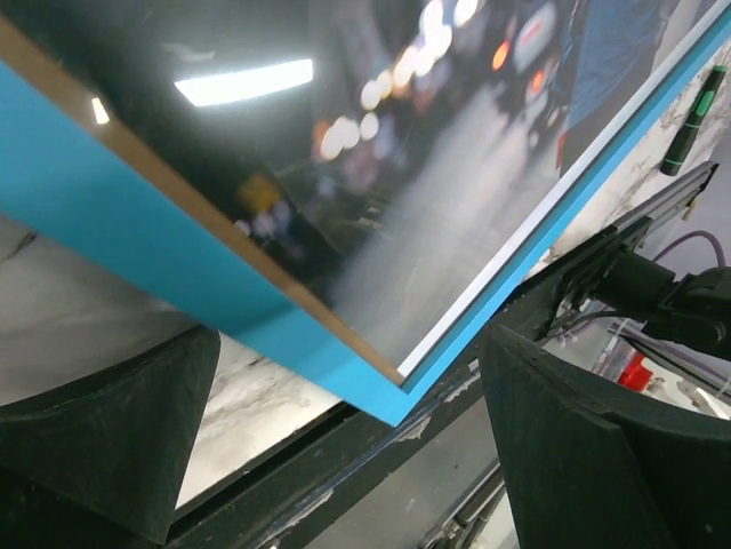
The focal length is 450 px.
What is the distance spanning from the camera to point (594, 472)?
0.245ft

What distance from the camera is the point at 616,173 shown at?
35.9cm

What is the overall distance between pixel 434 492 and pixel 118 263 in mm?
512

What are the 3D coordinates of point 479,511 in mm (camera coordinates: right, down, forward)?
(177, 371, 712)

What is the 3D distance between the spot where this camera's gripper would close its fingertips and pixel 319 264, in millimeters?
26

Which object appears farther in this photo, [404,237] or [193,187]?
[404,237]

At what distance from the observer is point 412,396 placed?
0.856ft

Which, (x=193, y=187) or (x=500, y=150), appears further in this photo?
(x=500, y=150)

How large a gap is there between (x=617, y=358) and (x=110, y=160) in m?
1.029

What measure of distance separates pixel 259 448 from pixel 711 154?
2.340 ft

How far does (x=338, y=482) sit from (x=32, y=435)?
26.2 cm

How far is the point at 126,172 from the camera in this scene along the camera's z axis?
0.307 feet

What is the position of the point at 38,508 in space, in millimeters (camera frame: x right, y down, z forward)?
(-50, 35, 67)

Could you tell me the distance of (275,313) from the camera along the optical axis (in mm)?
147

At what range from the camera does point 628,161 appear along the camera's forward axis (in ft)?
1.201

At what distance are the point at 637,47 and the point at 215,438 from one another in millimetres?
286

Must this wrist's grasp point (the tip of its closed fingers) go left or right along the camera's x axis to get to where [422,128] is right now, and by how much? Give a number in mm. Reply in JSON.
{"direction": "right", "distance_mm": 25}

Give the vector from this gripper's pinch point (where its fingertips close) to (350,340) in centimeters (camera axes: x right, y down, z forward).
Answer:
(-0.1, 0.7, 4.1)

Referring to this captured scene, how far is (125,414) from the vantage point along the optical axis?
91 mm

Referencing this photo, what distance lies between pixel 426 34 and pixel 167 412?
127 millimetres

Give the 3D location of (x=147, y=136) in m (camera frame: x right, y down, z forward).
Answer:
(-0.047, -0.030, 0.094)

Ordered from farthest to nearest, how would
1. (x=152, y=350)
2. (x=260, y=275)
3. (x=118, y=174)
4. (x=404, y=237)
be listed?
(x=404, y=237) > (x=260, y=275) > (x=152, y=350) > (x=118, y=174)

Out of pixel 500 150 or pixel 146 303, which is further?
pixel 500 150

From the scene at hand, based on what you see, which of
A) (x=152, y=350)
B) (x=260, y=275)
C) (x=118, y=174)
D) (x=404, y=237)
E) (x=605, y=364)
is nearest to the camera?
(x=118, y=174)

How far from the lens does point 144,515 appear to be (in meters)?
0.099

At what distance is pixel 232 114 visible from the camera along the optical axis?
0.105 meters

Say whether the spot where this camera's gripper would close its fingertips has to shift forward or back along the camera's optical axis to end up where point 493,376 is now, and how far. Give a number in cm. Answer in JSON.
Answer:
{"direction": "back", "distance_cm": 1.9}
